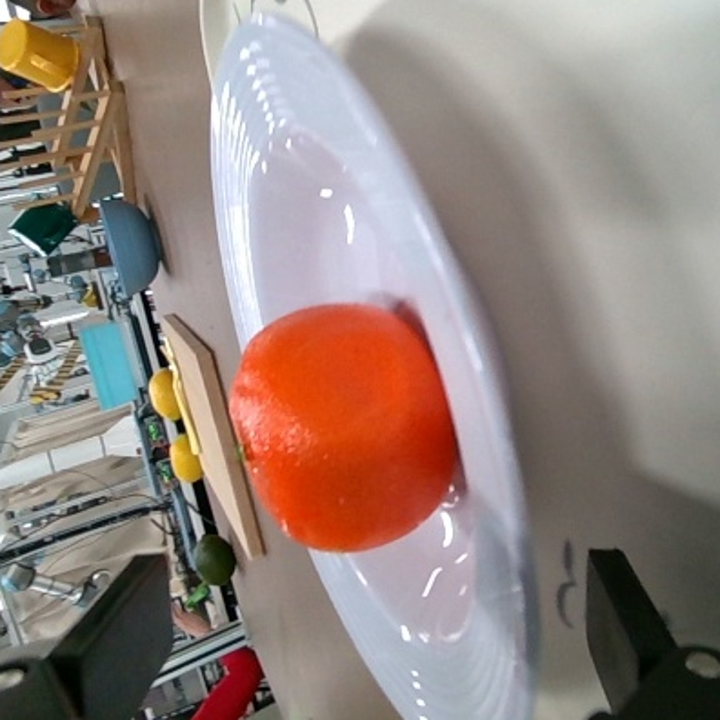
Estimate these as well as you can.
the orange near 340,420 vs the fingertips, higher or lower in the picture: higher
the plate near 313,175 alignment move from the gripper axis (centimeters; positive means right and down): -2.7, -9.4
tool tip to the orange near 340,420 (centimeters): 3.8
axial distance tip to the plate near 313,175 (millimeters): 90
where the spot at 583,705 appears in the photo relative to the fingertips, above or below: below
